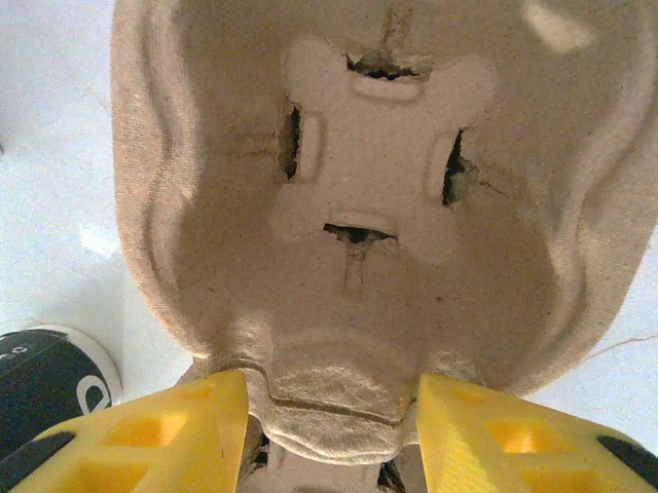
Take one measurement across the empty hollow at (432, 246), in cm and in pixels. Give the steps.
Real span ~ 10.5 cm
Edge pixels: (121, 246), (646, 246)
Apparent span = 646 - 121 = 525 px
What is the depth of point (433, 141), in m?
0.114
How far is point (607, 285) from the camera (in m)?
0.079
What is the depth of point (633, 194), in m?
0.073
